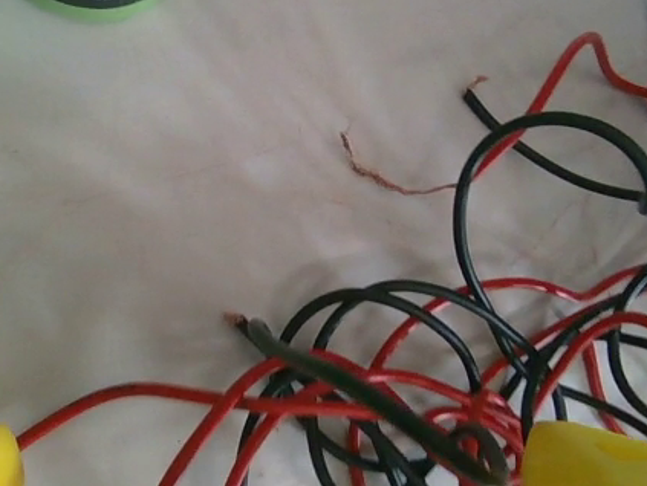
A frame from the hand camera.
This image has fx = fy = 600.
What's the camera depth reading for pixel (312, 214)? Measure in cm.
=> Pixel (312, 214) appears at a camera distance of 16.4 cm.
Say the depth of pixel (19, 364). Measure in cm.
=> The camera sees pixel (19, 364) at a depth of 12.9 cm.
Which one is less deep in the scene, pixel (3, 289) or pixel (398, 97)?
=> Pixel (3, 289) and pixel (398, 97) differ in depth, and the closer of them is pixel (3, 289).
